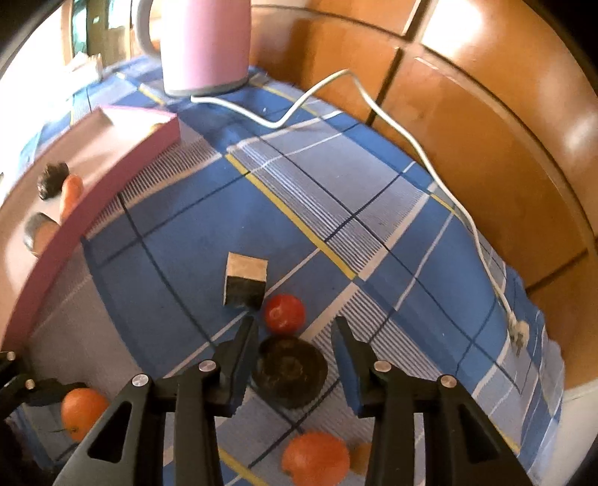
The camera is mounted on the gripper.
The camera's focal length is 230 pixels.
Compute the depth of the orange mandarin near (316, 458) in camera coordinates. (Unit: cm) -> 8.4 cm
Compute the depth of the point at (150, 351) in camera coordinates. (Unit: cm) -> 11.7 cm
Compute the depth of the small red fruit near (284, 313) in camera coordinates. (Unit: cm) -> 13.0 cm
Compute the depth of the point at (348, 151) in camera coordinates. (Unit: cm) -> 24.8 cm
